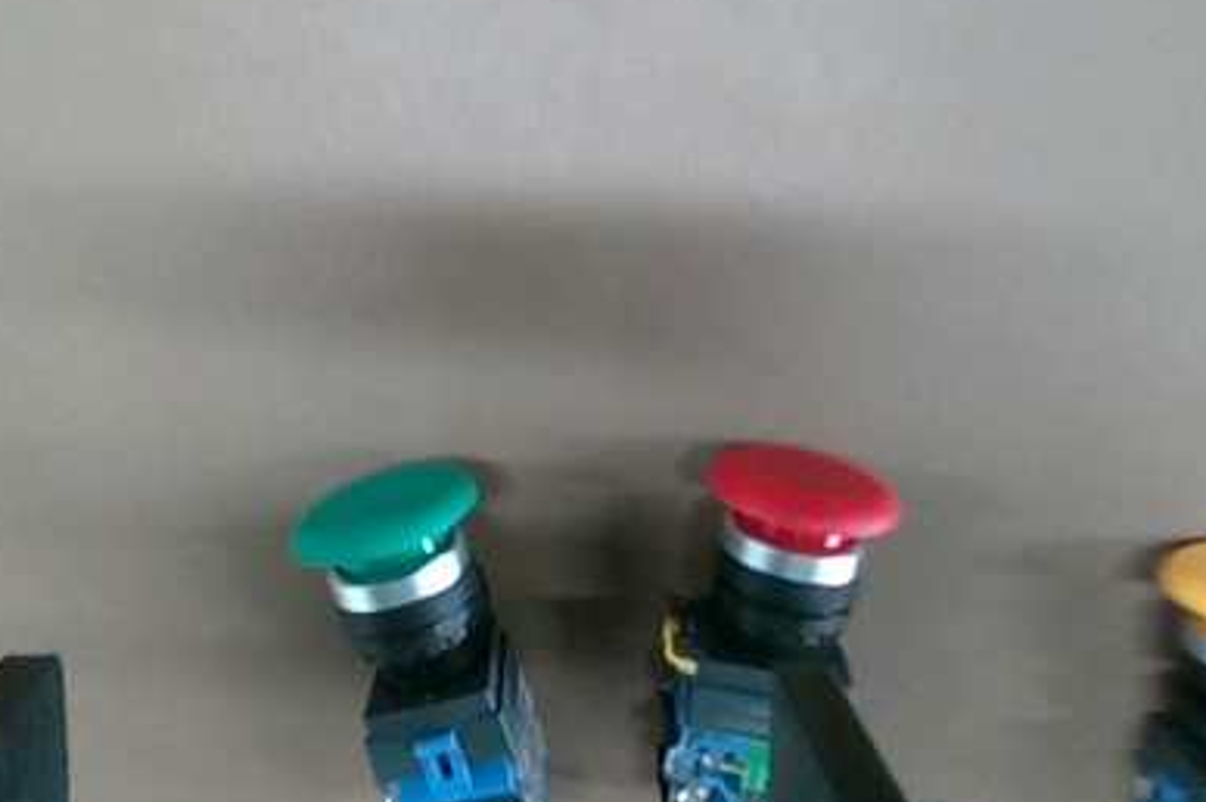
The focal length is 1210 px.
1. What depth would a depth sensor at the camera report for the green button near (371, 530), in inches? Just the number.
9.3
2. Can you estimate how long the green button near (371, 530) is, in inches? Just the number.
1.5
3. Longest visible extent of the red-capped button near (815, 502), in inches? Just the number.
1.5
